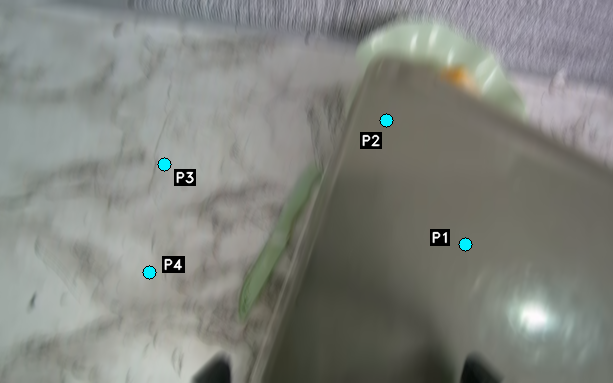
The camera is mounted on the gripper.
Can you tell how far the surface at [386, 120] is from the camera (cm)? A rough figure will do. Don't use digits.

Eleven centimetres

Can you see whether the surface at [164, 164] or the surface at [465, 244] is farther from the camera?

The surface at [164, 164]

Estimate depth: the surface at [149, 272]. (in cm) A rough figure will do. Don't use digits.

Twenty-seven centimetres

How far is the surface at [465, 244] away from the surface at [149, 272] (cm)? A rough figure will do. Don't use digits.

Twenty-seven centimetres

